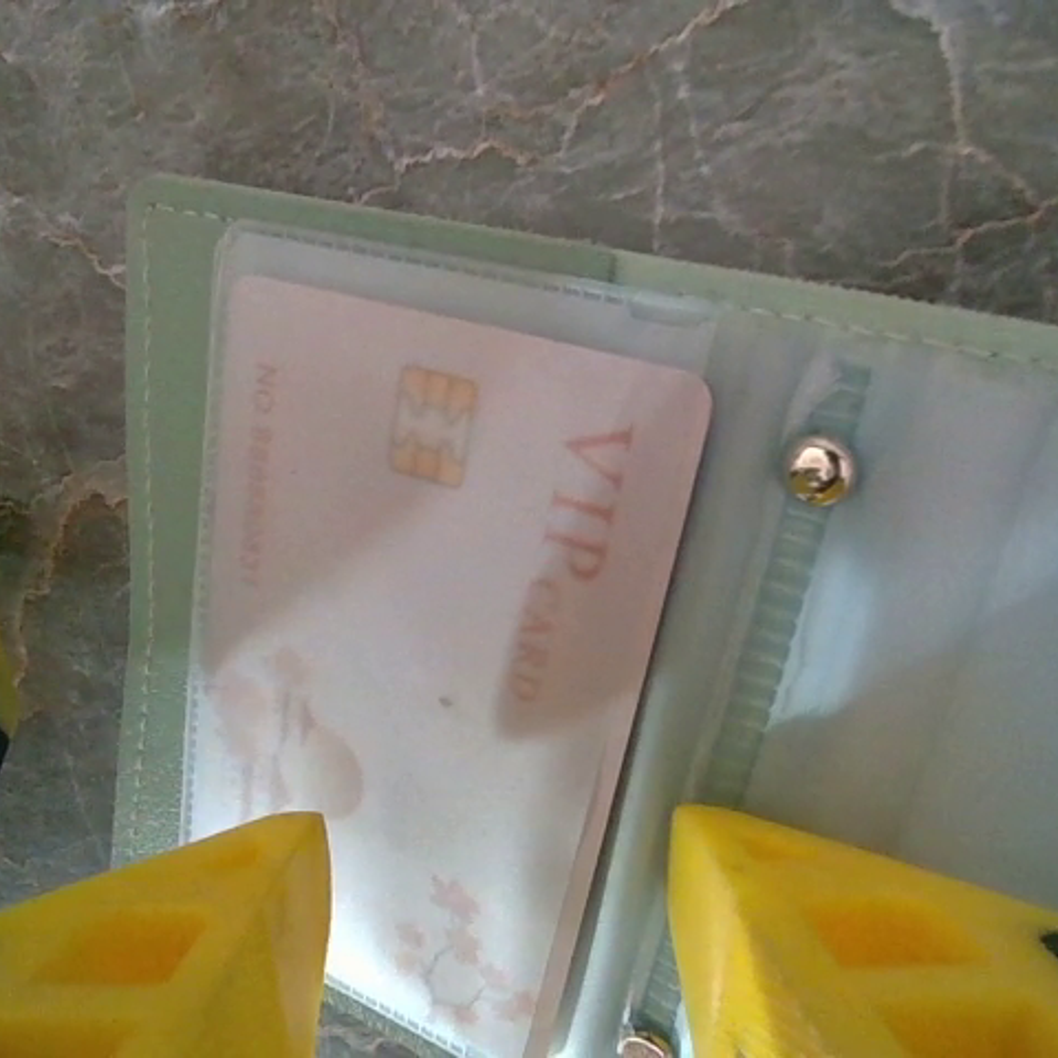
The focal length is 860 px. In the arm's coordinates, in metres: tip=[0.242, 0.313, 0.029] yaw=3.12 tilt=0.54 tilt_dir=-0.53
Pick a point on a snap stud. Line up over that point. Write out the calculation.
Snap stud: at (818, 468)
Spot straight below the gripper: (528, 809)
Error right in the picture: about 0.029 m
Error up in the picture: about 0.042 m
Picture right, in the arm's axes = (cos(yaw), sin(yaw)) = (cos(3.12), sin(3.12)) = (-1.000, 0.022)
Picture up, in the arm's axes = (-sin(yaw), cos(yaw)) = (-0.022, -1.000)
Move = error right * picture right + error up * picture up = 0.029 * (-1.000, 0.022) + 0.042 * (-0.022, -1.000) = (-0.030, -0.041) m
Goal = tip + move = (0.242, 0.313) + (-0.030, -0.041) = (0.212, 0.272) m
Distance to move = sqrt((-0.030)^2 + (-0.041)^2) = 0.051 m
Lined up before moving (within 0.02 m)? 0.051 >= 0.02, so no
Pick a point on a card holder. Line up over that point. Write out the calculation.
Card holder: at (170, 441)
Spot straight below the gripper: (528, 809)
Error right in the picture: about -0.054 m
Error up in the picture: about 0.040 m
Picture right, in the arm's axes = (cos(yaw), sin(yaw)) = (cos(3.12), sin(3.12)) = (-1.000, 0.022)
Picture up, in the arm's axes = (-sin(yaw), cos(yaw)) = (-0.022, -1.000)
Move = error right * picture right + error up * picture up = -0.054 * (-1.000, 0.022) + 0.040 * (-0.022, -1.000) = (0.053, -0.041) m
Goal = tip + move = (0.242, 0.313) + (0.053, -0.041) = (0.295, 0.272) m
Distance to move = sqrt(0.053^2 + (-0.041)^2) = 0.067 m
Lined up before moving (within 0.02 m)? 0.067 >= 0.02, so no
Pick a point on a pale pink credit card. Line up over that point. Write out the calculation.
Pale pink credit card: at (461, 618)
Spot straight below the gripper: (528, 809)
Error right in the picture: about -0.008 m
Error up in the picture: about 0.022 m
Picture right, in the arm's axes = (cos(yaw), sin(yaw)) = (cos(3.12), sin(3.12)) = (-1.000, 0.022)
Picture up, in the arm's axes = (-sin(yaw), cos(yaw)) = (-0.022, -1.000)
Move = error right * picture right + error up * picture up = -0.008 * (-1.000, 0.022) + 0.022 * (-0.022, -1.000) = (0.008, -0.022) m
Goal = tip + move = (0.242, 0.313) + (0.008, -0.022) = (0.250, 0.291) m
Distance to move = sqrt(0.008^2 + (-0.022)^2) = 0.023 m
Lined up before moving (within 0.02 m)? 0.023 >= 0.02, so no
